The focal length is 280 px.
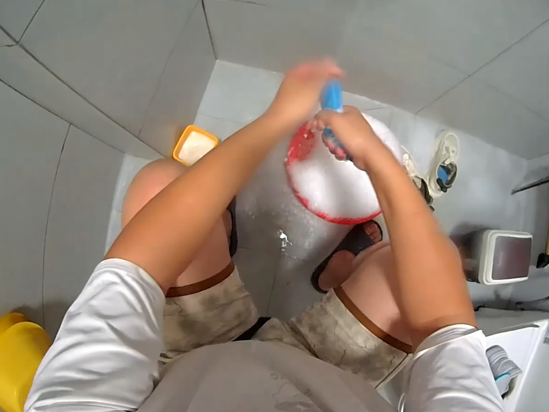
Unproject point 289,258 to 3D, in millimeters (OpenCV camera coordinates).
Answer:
(47, 170, 903)

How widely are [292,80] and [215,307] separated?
14.85 inches

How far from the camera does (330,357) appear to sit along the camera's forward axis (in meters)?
0.45

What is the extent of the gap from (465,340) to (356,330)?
0.20 metres

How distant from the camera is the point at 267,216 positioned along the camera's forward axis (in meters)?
0.92

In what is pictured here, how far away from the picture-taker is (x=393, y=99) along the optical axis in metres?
0.92

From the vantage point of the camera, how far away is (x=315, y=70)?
1.290ft

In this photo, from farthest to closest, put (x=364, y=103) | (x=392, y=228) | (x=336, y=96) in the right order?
(x=364, y=103) > (x=336, y=96) > (x=392, y=228)

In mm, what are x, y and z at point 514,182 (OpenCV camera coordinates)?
(1049, -78, 918)

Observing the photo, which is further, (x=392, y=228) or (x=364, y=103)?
(x=364, y=103)

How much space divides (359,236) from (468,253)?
0.40 metres

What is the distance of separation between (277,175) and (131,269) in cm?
70.0

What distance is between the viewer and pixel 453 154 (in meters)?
0.84

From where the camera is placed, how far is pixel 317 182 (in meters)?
0.80

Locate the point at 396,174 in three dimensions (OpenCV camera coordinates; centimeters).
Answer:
(16.4, -4.1, 35.5)

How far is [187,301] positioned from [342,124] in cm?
35.5

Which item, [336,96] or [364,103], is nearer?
[336,96]

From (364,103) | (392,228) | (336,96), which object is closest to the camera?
(392,228)

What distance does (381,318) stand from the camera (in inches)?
16.20

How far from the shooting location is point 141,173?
16.53 inches

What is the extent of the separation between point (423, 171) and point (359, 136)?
0.71m

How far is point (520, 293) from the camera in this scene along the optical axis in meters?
0.85
